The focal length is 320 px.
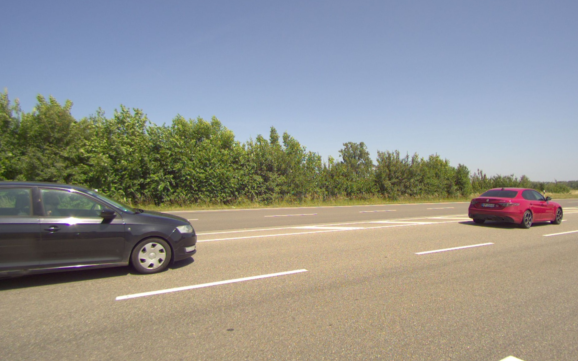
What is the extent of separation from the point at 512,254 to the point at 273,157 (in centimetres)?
1857

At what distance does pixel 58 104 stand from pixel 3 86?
9.81ft

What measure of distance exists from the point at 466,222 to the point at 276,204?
416 inches

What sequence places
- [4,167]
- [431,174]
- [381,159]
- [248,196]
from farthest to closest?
[431,174]
[381,159]
[248,196]
[4,167]

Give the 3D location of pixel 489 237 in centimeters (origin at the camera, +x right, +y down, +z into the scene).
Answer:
(564, 153, 900)

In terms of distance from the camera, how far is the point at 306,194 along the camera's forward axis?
24132 mm

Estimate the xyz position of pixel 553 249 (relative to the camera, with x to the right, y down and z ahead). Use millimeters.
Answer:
(6200, 1558, 7511)

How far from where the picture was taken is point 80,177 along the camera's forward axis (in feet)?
58.5

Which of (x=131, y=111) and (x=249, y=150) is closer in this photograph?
(x=131, y=111)

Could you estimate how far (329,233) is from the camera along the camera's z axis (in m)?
9.22

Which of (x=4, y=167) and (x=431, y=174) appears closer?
(x=4, y=167)

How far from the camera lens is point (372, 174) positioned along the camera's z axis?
30286 mm

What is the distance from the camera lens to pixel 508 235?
9.29 meters

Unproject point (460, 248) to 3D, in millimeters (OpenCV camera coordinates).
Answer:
(3993, 1530, 7436)

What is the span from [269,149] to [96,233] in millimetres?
19208

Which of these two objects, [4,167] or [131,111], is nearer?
[4,167]

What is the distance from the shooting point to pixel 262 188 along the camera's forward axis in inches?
906

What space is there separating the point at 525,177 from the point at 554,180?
12733 mm

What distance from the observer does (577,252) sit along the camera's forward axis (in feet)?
23.7

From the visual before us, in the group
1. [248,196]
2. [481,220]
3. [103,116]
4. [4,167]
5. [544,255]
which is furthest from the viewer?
[248,196]

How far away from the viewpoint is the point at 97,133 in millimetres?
18604

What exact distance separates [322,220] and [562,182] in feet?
202

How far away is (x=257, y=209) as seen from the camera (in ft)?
53.2
